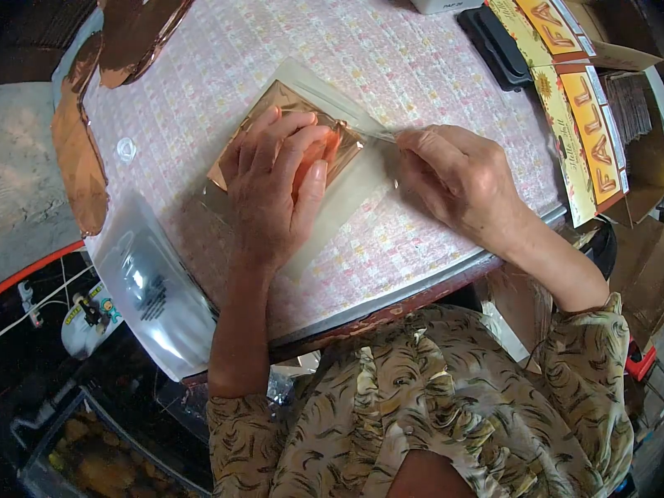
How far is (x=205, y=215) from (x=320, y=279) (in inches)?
6.42

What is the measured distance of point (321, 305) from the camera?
30.2cm

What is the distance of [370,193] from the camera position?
0.26 metres

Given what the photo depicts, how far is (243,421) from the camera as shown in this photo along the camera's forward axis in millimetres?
234

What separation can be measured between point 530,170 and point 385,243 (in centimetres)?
19.6

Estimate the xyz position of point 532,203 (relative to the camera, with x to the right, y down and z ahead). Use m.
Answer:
(0.233, -0.053, 0.227)

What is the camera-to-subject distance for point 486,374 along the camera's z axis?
19.9 cm

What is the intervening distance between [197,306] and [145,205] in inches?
6.51

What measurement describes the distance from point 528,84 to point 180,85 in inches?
16.60

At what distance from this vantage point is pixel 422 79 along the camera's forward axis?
209mm

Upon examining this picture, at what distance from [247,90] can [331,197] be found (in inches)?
6.23

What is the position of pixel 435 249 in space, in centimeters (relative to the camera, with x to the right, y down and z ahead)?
(11.3, 0.0, 26.4)

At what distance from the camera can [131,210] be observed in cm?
29.3

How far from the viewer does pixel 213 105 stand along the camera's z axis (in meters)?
0.24

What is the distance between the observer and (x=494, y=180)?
139 mm

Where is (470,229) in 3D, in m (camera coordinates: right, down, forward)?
(0.107, -0.015, 0.176)

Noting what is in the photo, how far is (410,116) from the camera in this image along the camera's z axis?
0.23 metres

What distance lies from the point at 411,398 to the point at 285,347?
180 mm
